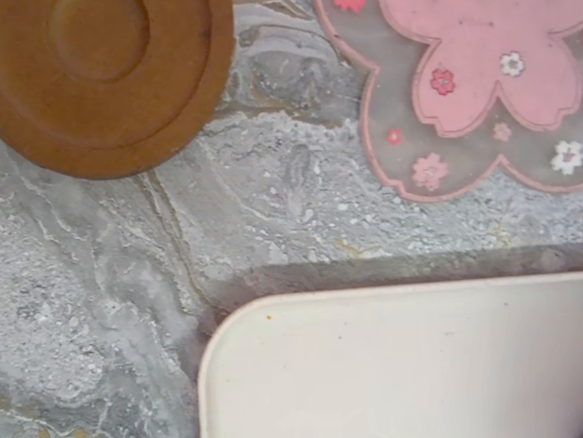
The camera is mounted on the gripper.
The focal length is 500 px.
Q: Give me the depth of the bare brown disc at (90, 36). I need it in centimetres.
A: 20.0 cm
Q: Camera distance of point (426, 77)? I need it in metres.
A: 0.234 m
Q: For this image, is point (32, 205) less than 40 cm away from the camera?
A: yes
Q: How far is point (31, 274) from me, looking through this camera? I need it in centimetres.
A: 19.6 cm
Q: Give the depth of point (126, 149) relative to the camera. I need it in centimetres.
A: 19.7 cm
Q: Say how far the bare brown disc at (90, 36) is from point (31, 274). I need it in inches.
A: 3.7 in
